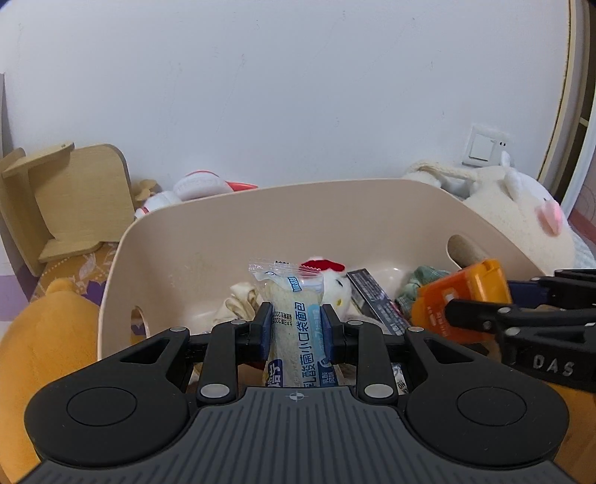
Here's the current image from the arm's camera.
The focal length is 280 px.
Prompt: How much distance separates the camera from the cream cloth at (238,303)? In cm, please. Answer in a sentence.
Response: The estimated depth of the cream cloth at (238,303) from the camera is 23.1 cm.

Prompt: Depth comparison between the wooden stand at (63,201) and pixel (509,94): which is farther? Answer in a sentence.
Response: Measured from the camera, the farther of the wooden stand at (63,201) and pixel (509,94) is pixel (509,94).

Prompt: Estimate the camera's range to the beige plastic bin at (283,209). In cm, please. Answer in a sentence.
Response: The photo places the beige plastic bin at (283,209) at a depth of 23.2 cm.

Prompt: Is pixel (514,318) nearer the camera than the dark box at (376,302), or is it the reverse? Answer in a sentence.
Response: Looking at pixel (514,318) and the dark box at (376,302), the camera sits closer to pixel (514,318).

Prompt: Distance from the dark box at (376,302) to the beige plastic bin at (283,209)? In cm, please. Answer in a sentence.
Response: The estimated distance from the dark box at (376,302) to the beige plastic bin at (283,209) is 12.5 cm.

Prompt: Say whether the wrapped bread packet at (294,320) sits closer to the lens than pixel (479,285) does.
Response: yes

